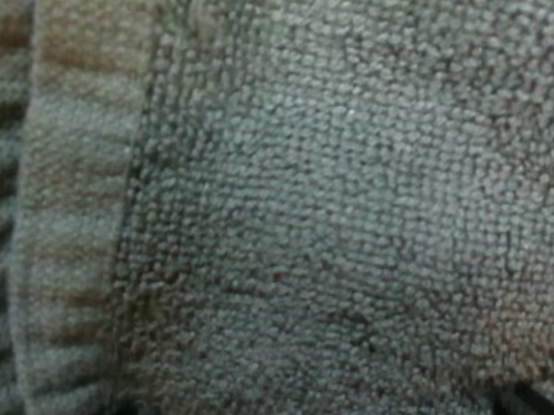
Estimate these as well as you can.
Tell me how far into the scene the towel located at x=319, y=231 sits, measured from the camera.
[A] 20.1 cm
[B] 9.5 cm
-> B
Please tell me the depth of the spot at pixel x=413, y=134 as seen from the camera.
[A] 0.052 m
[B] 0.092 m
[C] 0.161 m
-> B
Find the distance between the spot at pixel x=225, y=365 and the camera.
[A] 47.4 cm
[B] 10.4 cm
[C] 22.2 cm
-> B
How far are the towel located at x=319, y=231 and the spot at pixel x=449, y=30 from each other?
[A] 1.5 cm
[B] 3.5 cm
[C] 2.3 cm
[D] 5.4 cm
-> B
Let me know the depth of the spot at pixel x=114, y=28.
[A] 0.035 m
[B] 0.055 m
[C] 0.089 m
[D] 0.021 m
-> C
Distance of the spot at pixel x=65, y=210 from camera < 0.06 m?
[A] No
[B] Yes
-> A
